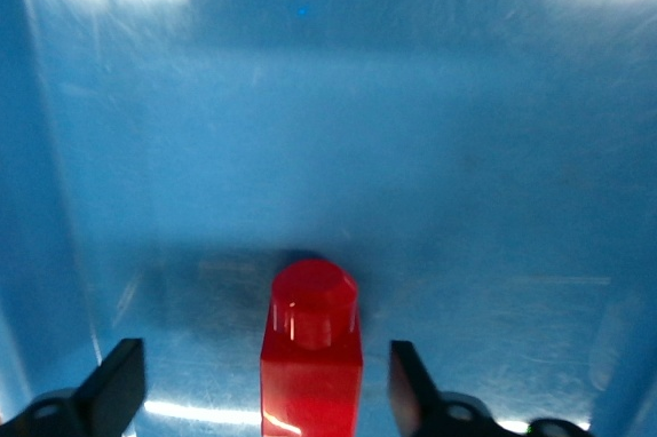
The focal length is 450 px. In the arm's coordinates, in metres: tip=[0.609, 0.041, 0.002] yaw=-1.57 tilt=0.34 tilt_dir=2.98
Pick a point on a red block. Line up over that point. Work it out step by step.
Red block: pixel (311, 367)
Where the gripper would land: (266, 369)
Error right in the picture ~ 0.018 m
Error up in the picture ~ 0.022 m
Picture right, in the arm's axes = (cos(yaw), sin(yaw)) = (cos(-1.57), sin(-1.57)) = (0.001, -1.000)
Picture up, in the arm's axes = (-sin(yaw), cos(yaw)) = (1.000, 0.001)
Move = error right * picture right + error up * picture up = 0.018 * (0.001, -1.000) + 0.022 * (1.000, 0.001) = (0.022, -0.018) m
Target = tip + move = (0.609, 0.041) + (0.022, -0.018) = (0.631, 0.023) m
Length of the move = sqrt(0.022**2 + (-0.018)**2) = 0.028 m
Lined up to begin with (within 0.02 m)? 0.028 >= 0.02, so no
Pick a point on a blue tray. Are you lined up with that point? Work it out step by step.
Blue tray: pixel (268, 127)
Where the gripper would land: (266, 369)
Error right in the picture ~ 0.004 m
Error up in the picture ~ 0.089 m
Picture right, in the arm's axes = (cos(yaw), sin(yaw)) = (cos(-1.57), sin(-1.57)) = (0.001, -1.000)
Picture up, in the arm's axes = (-sin(yaw), cos(yaw)) = (1.000, 0.001)
Move = error right * picture right + error up * picture up = 0.004 * (0.001, -1.000) + 0.089 * (1.000, 0.001) = (0.089, -0.004) m
Target = tip + move = (0.609, 0.041) + (0.089, -0.004) = (0.698, 0.037) m
Length of the move = sqrt(0.089**2 + (-0.004)**2) = 0.089 m
Lined up (within 0.02 m)? 0.089 >= 0.02, so no
